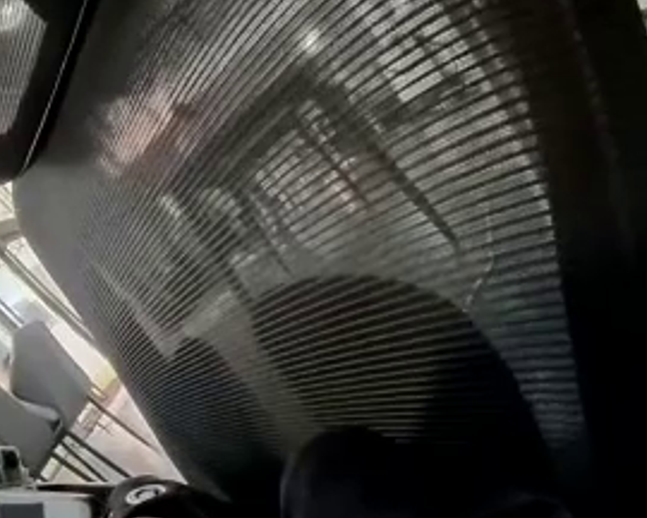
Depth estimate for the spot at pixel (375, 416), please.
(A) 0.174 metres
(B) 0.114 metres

A

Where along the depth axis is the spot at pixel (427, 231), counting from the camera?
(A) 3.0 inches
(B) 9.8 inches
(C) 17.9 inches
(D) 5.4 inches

D

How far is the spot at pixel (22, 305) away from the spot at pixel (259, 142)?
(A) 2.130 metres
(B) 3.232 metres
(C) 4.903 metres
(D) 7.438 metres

C

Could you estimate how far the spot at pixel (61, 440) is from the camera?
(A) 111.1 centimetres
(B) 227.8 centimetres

A

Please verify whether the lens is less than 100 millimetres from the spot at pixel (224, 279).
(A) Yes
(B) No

B

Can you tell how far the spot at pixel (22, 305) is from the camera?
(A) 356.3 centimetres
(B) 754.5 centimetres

A

